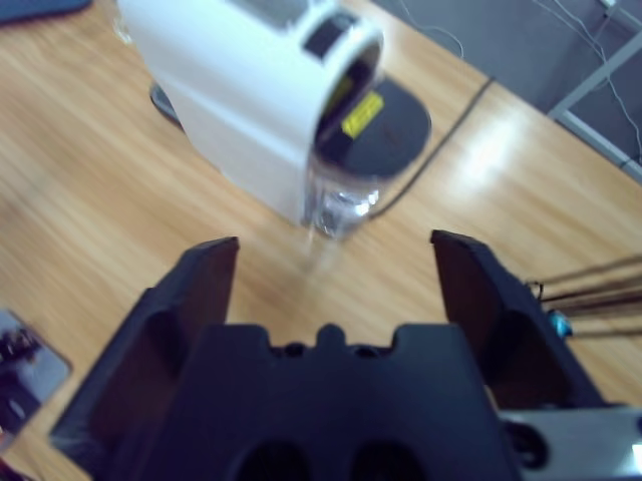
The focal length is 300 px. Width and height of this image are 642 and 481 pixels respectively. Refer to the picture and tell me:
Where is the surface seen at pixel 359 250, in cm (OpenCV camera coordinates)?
(3.9, -0.6, 38.6)

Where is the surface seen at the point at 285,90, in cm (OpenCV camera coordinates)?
(-3.0, -11.2, 20.2)

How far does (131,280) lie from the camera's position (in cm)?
33.7

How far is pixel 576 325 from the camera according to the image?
39.9cm

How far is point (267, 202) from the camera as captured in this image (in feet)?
1.213

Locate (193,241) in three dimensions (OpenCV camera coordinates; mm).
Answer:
(-164, -17, 359)

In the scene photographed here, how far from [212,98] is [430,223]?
301mm

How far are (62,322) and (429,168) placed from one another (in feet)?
1.612

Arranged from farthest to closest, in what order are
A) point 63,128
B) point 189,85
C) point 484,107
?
point 484,107, point 63,128, point 189,85

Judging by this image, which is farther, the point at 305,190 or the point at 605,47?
the point at 605,47

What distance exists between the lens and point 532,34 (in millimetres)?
1689

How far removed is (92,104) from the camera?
0.391 metres

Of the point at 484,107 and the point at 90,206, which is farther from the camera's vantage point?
the point at 484,107

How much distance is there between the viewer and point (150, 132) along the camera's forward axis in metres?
0.392

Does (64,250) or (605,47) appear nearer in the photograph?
(64,250)

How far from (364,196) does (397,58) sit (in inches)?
14.43

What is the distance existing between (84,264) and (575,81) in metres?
2.320

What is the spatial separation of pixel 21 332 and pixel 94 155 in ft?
0.721

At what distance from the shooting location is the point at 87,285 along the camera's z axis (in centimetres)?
32.8

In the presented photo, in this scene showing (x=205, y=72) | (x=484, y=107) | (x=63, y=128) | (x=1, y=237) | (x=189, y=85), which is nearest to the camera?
(x=205, y=72)

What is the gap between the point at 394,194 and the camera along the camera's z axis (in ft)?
1.362

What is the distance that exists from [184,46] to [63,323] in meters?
0.304

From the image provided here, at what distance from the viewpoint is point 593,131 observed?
1454mm
